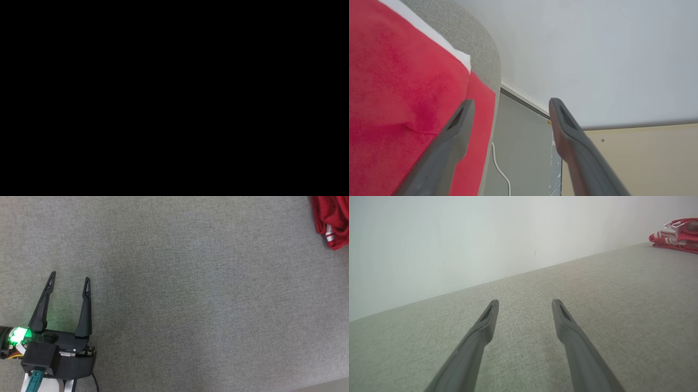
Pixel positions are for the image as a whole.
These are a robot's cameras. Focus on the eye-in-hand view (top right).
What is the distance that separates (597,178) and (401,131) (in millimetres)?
140

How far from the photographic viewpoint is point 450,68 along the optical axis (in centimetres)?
19.5

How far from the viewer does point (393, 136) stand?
134 mm

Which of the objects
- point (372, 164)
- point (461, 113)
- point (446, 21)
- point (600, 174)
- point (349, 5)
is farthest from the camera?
point (446, 21)

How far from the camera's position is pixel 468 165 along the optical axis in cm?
19.1

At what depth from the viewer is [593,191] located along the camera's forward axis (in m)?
0.06

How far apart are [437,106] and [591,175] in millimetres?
146

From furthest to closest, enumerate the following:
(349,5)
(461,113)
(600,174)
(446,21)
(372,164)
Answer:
(446,21) > (349,5) > (372,164) > (461,113) > (600,174)

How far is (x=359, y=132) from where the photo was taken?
0.12 metres

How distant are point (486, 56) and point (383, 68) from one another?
0.518 feet

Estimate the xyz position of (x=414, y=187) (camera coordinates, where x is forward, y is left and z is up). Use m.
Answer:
(0.060, 0.036, -0.029)

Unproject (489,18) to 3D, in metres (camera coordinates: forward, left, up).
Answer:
(0.428, 0.078, 0.184)

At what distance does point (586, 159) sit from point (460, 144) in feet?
0.18

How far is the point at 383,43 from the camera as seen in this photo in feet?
0.48

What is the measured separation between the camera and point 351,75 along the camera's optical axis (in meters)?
0.12

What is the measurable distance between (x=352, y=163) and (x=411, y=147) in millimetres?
38

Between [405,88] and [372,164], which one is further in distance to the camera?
[405,88]

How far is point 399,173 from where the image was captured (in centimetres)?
13.5

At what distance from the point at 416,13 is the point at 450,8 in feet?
0.19

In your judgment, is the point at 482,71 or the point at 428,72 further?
the point at 482,71

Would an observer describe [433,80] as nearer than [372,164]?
No

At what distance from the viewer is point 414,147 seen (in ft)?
0.48

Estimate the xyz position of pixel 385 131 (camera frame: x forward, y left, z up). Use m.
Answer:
(0.130, 0.099, -0.024)
